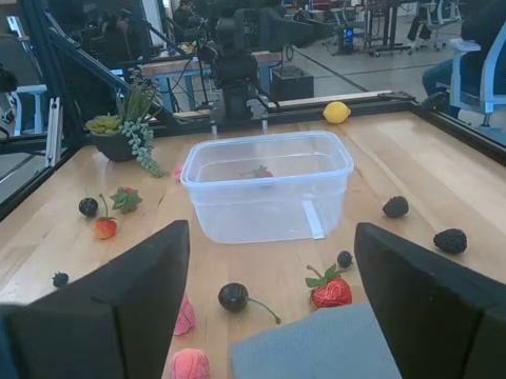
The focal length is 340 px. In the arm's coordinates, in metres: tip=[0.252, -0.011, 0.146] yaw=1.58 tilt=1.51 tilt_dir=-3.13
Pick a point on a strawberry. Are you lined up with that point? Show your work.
Strawberry: at (330, 294)
Where the gripper would land if it went straight down: below the image
Error right in the image ≈ 0.044 m
Error up in the image ≈ 0.115 m
Image right, in the arm's axes = (cos(yaw), sin(yaw)) = (cos(1.58), sin(1.58)) = (-0.009, 1.000)
Image up, in the arm's axes = (-sin(yaw), cos(yaw)) = (-1.000, -0.009)
Move = error right · image right + error up · image up = 0.044 · (-0.009, 1.000) + 0.115 · (-1.000, -0.009) = (-0.115, 0.043) m
Target = tip + move = (0.252, -0.011) + (-0.115, 0.043) = (0.137, 0.032) m
Length of the move = √((-0.115)² + 0.043²) = 0.123 m
Lined up (within 0.02 m)? 0.123 ≥ 0.02, so no
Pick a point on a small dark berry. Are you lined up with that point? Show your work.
Small dark berry: at (344, 259)
Where the gripper would land if it went straight down: below the image
Error right in the image ≈ 0.071 m
Error up in the image ≈ 0.172 m
Image right, in the arm's axes = (cos(yaw), sin(yaw)) = (cos(1.58), sin(1.58)) = (-0.009, 1.000)
Image up, in the arm's axes = (-sin(yaw), cos(yaw)) = (-1.000, -0.009)
Move = error right · image right + error up · image up = 0.071 · (-0.009, 1.000) + 0.172 · (-1.000, -0.009) = (-0.173, 0.069) m
Target = tip + move = (0.252, -0.011) + (-0.173, 0.069) = (0.079, 0.058) m
Length of the move = √((-0.173)² + 0.069²) = 0.186 m
Lined up (within 0.02 m)? 0.186 ≥ 0.02, so no
